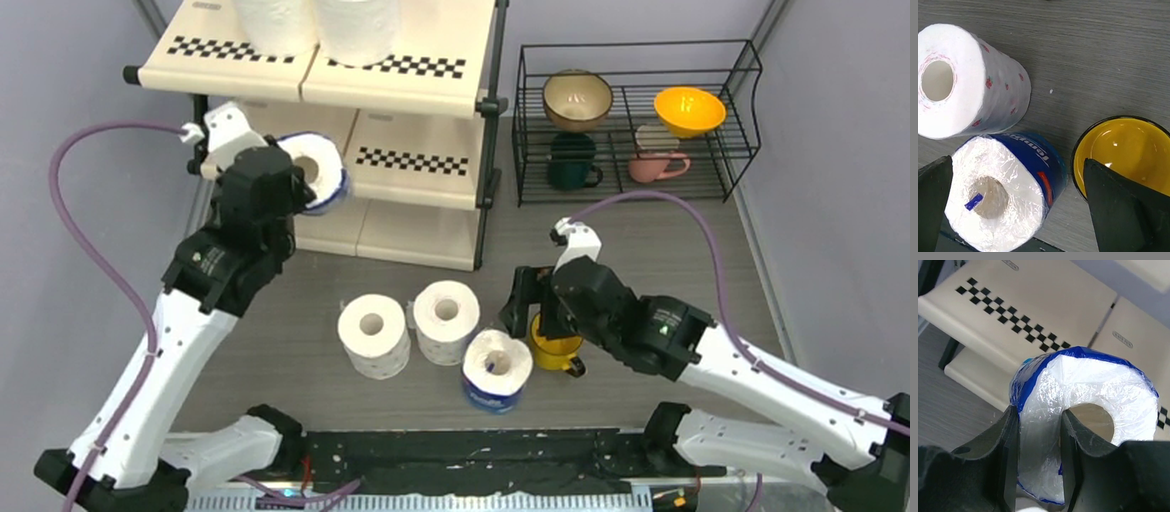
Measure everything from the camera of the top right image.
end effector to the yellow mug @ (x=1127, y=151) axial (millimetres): 80
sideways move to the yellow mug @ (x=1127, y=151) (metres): right 0.121
